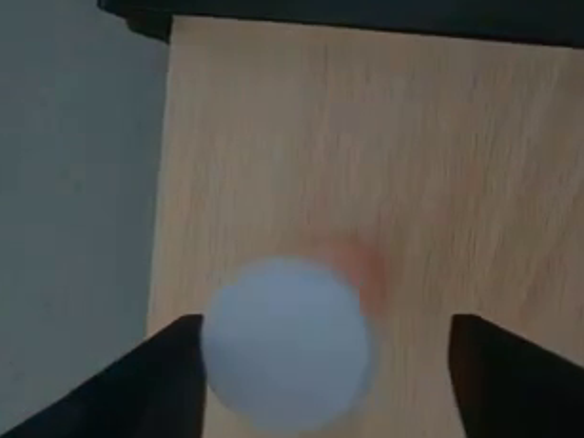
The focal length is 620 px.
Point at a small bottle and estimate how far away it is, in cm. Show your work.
Position in the image: (292, 341)
Edges: (288, 258), (288, 435)
Span in the image = 435 − 258 = 177 px
Real span ≈ 2.5 cm
Depth = focal length × real span / span in the image = 620 × 2.5 / 177 = 8.8 cm
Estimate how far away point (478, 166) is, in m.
0.136
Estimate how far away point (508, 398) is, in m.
0.084
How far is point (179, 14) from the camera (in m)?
0.147
